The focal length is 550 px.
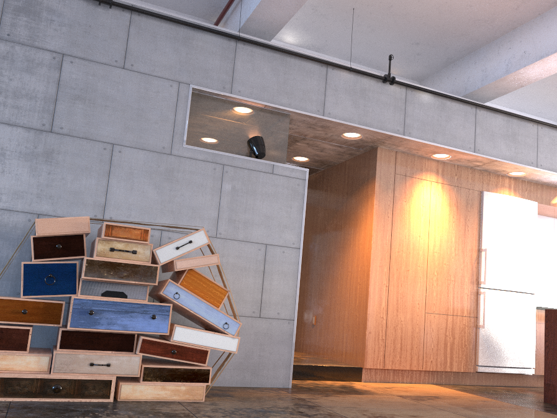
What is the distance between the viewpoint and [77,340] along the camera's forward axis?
153 inches

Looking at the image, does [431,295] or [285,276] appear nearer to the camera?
[285,276]

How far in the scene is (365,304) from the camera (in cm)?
622

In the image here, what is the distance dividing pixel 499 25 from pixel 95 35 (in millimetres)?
4177

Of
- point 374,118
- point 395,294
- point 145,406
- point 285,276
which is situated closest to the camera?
point 145,406

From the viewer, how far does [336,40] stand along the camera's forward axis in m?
6.67

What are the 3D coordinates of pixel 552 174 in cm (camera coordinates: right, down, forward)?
(350, -44, 697)

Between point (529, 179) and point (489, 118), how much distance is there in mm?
1269

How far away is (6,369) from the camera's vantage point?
12.0ft

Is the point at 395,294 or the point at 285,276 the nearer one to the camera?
the point at 285,276

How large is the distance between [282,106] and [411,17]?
1.81 metres

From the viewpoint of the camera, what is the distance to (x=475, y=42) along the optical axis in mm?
6398

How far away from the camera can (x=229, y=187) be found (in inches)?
205

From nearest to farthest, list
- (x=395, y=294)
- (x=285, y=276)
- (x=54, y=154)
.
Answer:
(x=54, y=154) < (x=285, y=276) < (x=395, y=294)

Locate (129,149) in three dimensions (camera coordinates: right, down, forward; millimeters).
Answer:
(-1311, -523, 4894)

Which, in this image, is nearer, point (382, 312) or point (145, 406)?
point (145, 406)

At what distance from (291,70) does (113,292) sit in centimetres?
291

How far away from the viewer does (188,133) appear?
5233 mm

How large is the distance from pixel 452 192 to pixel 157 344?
14.2 feet

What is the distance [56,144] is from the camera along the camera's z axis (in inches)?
184

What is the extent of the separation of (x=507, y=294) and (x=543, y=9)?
3377mm

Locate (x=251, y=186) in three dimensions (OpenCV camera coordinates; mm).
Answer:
(-262, -219, 5290)

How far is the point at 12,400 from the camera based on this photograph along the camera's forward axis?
11.7 feet
